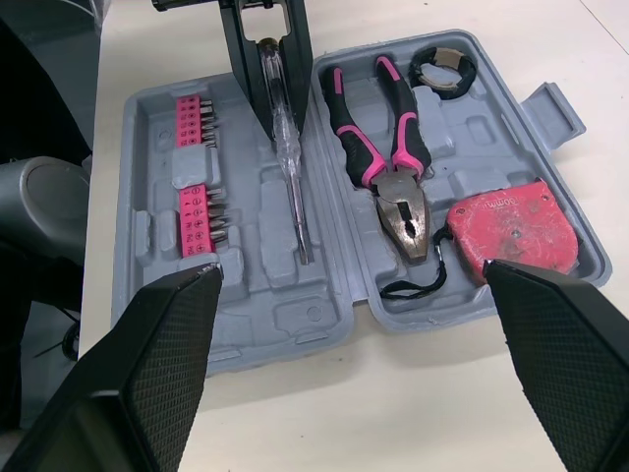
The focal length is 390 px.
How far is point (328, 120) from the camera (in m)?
0.24
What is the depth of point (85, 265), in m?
0.23
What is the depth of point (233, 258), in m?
0.21
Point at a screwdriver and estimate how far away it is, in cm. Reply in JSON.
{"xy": [285, 147], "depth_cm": 22.5}
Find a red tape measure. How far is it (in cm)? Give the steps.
Pixel: (510, 222)
Edge pixels: (459, 248), (569, 222)
Size in pixels = √((569 - 459)² + (248 - 222)²) = 113 px
Real size ≈ 6.0 cm
Distance = focal length × real size / size in pixels = 390 × 6.0 / 113 = 20.7 cm
